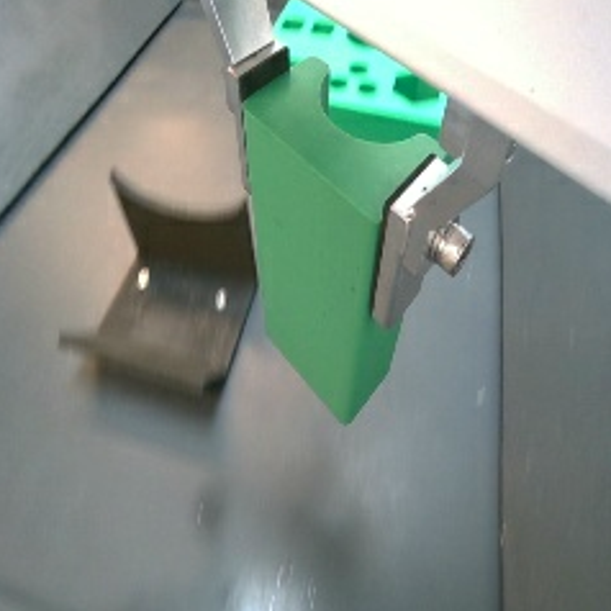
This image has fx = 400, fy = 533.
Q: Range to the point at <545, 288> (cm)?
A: approx. 30 cm
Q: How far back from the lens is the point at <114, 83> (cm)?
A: approx. 55 cm
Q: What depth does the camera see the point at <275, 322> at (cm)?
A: approx. 19 cm
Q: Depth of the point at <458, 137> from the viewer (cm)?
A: approx. 9 cm
